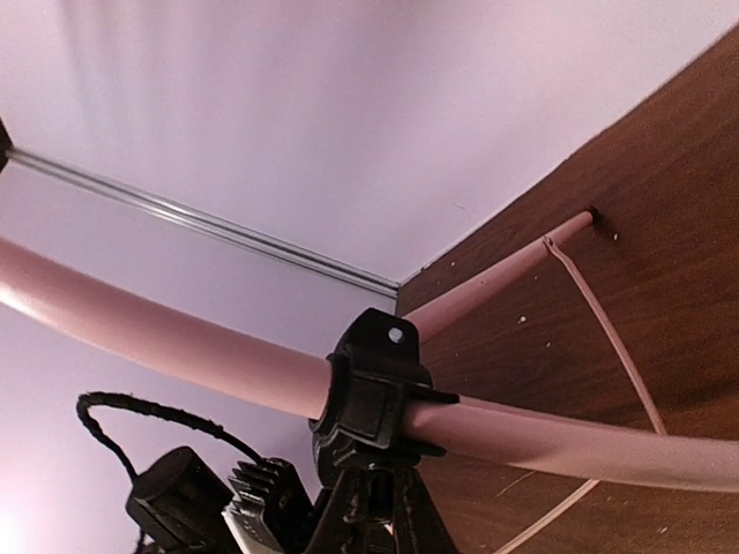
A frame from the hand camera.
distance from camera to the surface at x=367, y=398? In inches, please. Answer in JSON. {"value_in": 3.8}
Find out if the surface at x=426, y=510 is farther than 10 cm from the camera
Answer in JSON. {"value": false}
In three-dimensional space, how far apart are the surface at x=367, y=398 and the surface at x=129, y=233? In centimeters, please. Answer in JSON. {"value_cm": 74.8}
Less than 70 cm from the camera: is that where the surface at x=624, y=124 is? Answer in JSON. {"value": true}
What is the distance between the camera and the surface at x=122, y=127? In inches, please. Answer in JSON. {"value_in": 20.6}
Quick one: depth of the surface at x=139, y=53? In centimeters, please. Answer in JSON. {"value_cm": 38.9}
